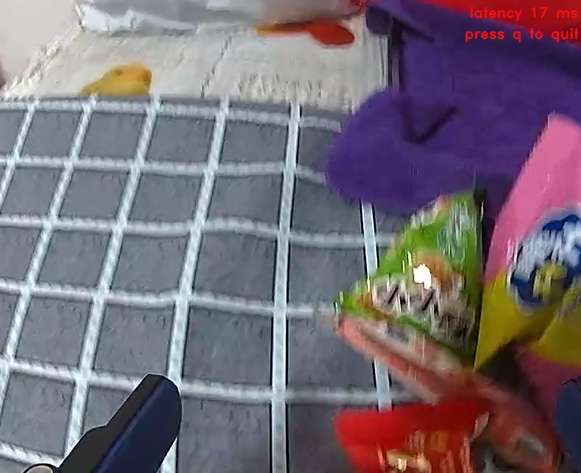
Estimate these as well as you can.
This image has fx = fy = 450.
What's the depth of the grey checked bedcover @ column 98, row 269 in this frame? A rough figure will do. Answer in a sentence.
The range from the camera to the grey checked bedcover @ column 98, row 269 is 0.20 metres.
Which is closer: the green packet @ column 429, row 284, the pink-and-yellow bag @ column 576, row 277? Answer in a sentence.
Depth-wise, of the green packet @ column 429, row 284 and the pink-and-yellow bag @ column 576, row 277, the nearer is the pink-and-yellow bag.
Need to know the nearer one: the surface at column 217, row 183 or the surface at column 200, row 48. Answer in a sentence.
In the depth comparison of the surface at column 217, row 183 and the surface at column 200, row 48, the closer one is the surface at column 217, row 183.
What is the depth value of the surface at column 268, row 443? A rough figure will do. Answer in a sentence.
From where the picture was taken, the surface at column 268, row 443 is about 0.16 metres away.
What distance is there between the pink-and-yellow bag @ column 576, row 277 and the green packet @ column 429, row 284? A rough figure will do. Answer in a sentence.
The pink-and-yellow bag @ column 576, row 277 and the green packet @ column 429, row 284 sit about 0.06 metres from each other.
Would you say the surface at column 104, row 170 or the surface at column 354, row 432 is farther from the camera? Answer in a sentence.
For the surface at column 104, row 170 versus the surface at column 354, row 432, the deeper object is the surface at column 104, row 170.
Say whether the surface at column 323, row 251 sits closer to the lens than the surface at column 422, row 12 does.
yes
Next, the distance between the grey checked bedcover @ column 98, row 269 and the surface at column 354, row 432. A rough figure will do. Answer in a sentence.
From the grey checked bedcover @ column 98, row 269 to the surface at column 354, row 432 it is 0.14 metres.
